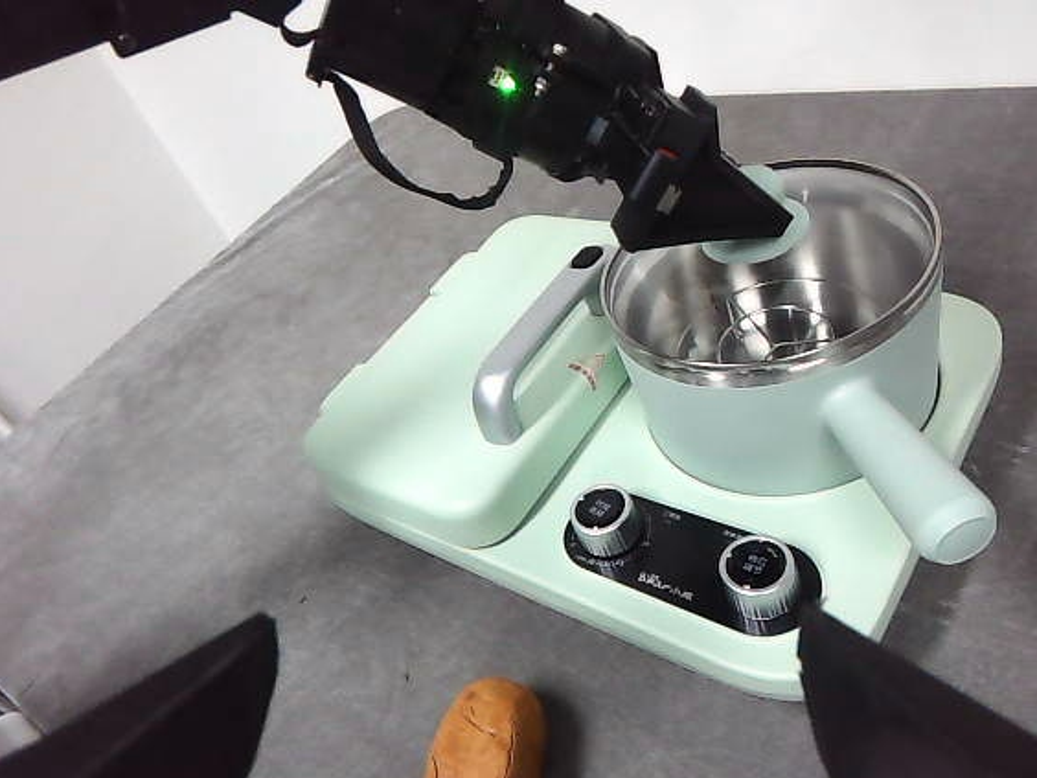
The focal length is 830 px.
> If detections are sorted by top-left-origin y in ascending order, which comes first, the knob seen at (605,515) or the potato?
the knob
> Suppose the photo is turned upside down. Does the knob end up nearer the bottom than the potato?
yes
